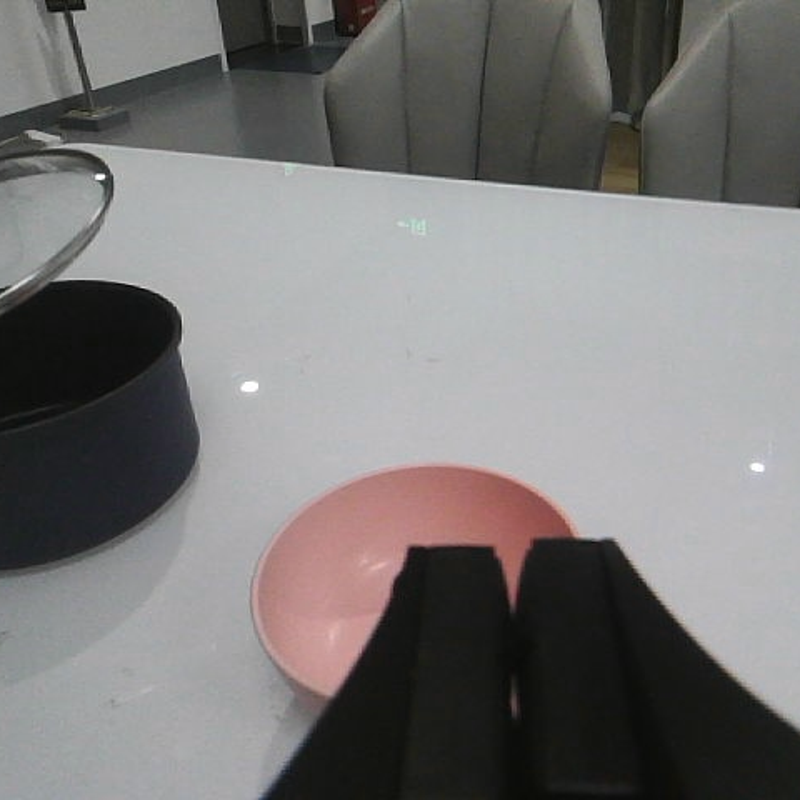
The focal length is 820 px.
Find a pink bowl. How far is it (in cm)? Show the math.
Position in the image: (325, 574)
Endpoints: (259, 632), (525, 485)
Apparent size = sqrt((525 - 259)^2 + (632 - 485)^2) = 304 px
Actual size ≈ 13.3 cm
Distance = focal length * actual size / apparent size = 820 * 13.3 / 304 = 35.9 cm
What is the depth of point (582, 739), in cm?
7.9
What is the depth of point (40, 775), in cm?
32.1
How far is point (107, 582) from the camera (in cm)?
40.7
